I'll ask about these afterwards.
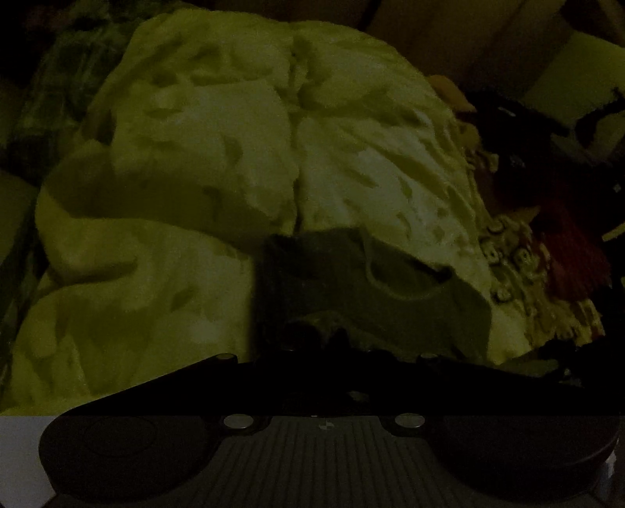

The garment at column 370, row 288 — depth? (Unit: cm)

30.6

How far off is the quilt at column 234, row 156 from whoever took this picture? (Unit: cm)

26.6

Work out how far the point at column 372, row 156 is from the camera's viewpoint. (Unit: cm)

37.0

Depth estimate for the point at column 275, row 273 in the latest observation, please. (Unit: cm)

26.3

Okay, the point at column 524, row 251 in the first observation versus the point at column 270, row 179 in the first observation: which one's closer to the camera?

point at column 270, row 179 in the first observation

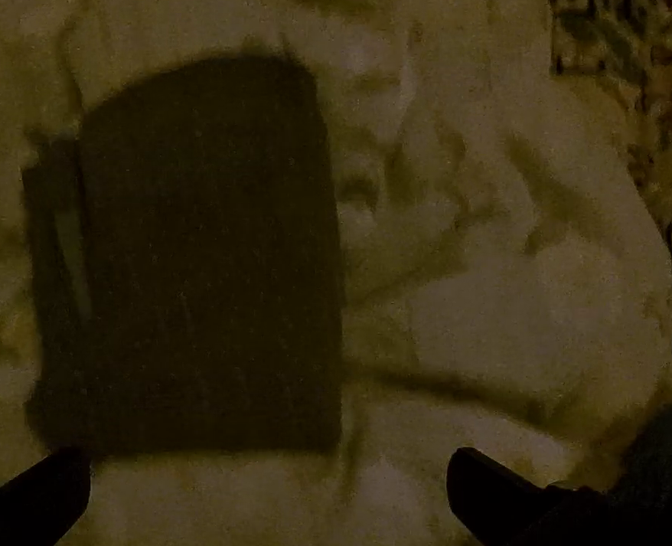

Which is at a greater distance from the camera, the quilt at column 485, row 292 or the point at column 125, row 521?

quilt at column 485, row 292

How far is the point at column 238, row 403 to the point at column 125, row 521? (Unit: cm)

7.8

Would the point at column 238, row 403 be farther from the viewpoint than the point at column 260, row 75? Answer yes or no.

no

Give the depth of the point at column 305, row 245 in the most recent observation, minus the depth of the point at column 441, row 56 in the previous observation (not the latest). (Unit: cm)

-94.4

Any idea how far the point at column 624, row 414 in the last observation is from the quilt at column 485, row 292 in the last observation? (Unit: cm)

11.5

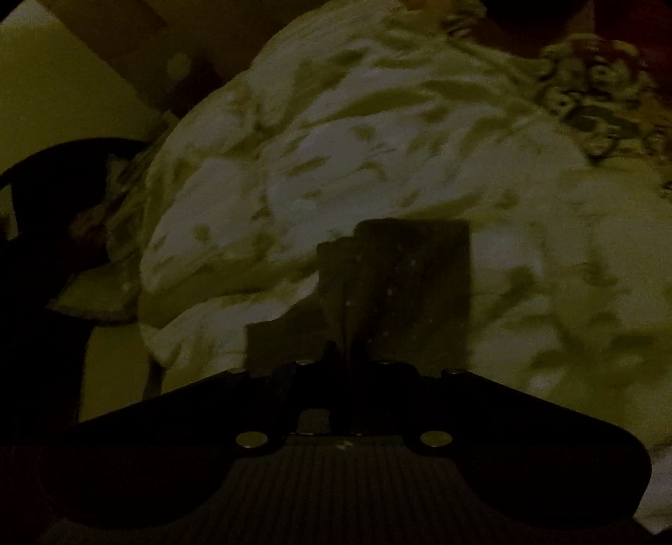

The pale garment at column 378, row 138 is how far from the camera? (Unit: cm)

32.7

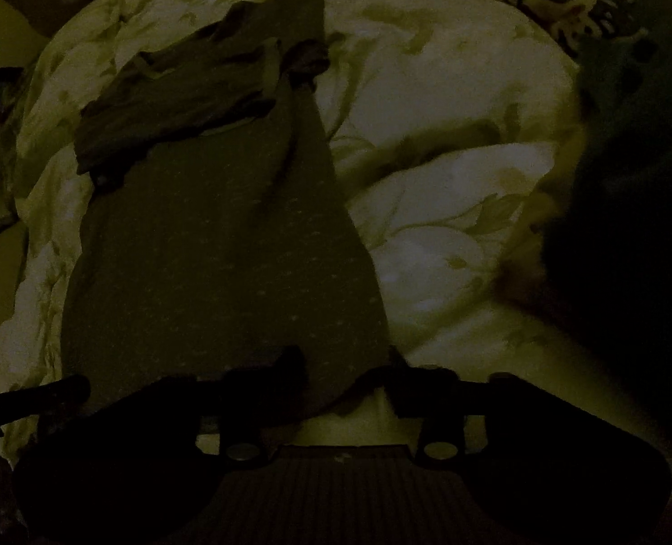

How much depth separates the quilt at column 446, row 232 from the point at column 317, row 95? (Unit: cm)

6.4

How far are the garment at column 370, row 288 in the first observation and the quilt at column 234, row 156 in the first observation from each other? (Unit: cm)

19.6

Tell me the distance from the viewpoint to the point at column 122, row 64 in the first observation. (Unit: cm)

25.7

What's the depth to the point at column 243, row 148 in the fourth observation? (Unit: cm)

22.9

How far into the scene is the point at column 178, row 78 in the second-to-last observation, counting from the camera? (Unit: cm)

109.9

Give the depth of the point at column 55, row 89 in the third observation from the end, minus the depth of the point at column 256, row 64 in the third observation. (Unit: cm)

-16.7

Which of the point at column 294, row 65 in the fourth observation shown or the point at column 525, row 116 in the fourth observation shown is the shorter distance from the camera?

point at column 525, row 116 in the fourth observation shown

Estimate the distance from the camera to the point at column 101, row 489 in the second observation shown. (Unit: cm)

23.1

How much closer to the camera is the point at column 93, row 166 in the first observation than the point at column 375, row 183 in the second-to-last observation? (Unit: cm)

12.0

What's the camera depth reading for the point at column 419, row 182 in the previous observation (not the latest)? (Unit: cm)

30.2

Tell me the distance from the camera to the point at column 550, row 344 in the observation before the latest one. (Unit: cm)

19.2

